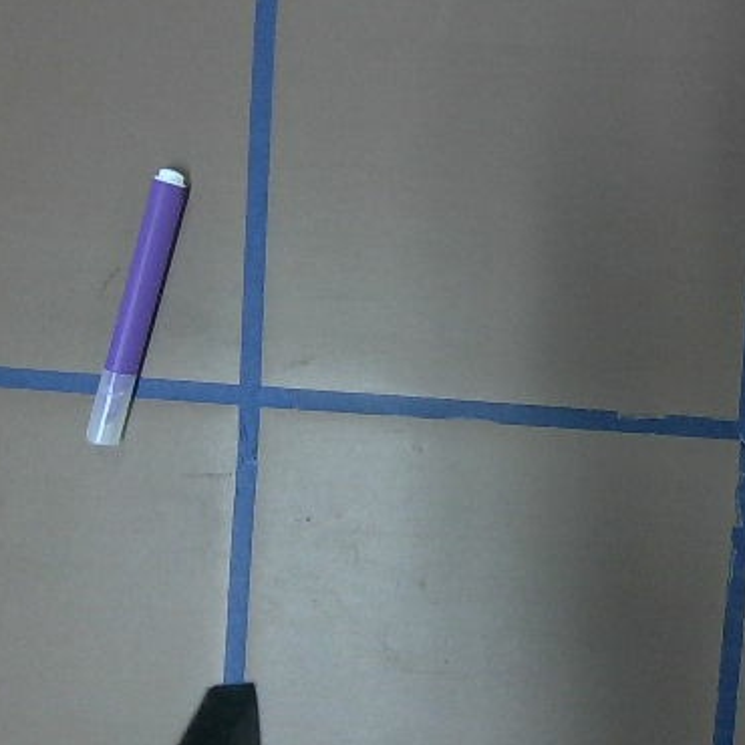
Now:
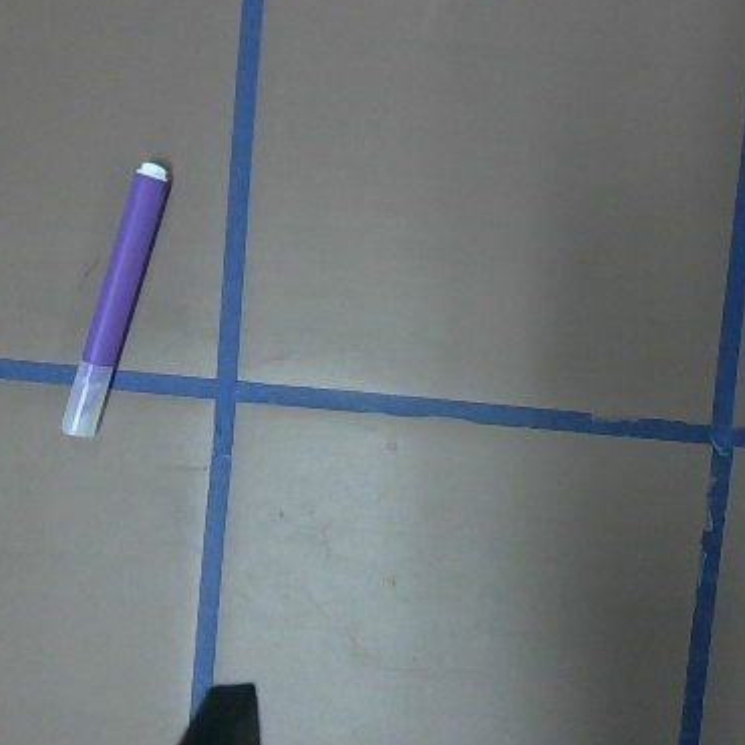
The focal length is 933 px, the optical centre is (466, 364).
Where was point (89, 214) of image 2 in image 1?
[109, 223]
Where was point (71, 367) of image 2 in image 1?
[94, 376]
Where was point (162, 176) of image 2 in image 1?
[179, 182]
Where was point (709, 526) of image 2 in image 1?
[739, 522]
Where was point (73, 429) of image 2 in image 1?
[98, 438]
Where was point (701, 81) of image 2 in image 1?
[720, 74]
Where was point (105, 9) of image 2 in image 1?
[120, 17]
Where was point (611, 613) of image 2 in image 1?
[641, 611]
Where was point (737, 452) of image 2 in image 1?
out of view
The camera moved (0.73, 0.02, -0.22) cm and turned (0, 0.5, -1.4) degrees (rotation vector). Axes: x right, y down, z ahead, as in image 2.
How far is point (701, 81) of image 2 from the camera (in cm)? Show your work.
Same point in image 1: (720, 74)
Lens distortion: small
Without the rotation = (720, 74) rotated by (0, -0.5, 1.4) degrees = (718, 81)
Parallax in x = 718 - 701 = 17 px
Pixels from centre = 718 - 466 = 252 px
Depth = (focal length * move right - pixels from centre * move ahead) / parallax = (933 * 0.73 - 252 * (-0.22)) / 17 = (681.09 - (-55.44)) / 17 = 736.53 / 17 = 43.3 cm
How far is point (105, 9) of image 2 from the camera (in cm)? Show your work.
Same point in image 1: (120, 17)
Lens distortion: small
Without the rotation = (120, 17) rotated by (0, -0.5, 1.4) degrees = (119, 7)
Parallax in x = 119 - 105 = 14 px
Pixels from centre = 119 - 466 = -347 px
Depth = (focal length * move right - pixels from centre * move ahead) / parallax = (933 * 0.73 - (-347) * (-0.22)) / 14 = (681.09 - 76.34) / 14 = 604.75 / 14 = 43.2 cm
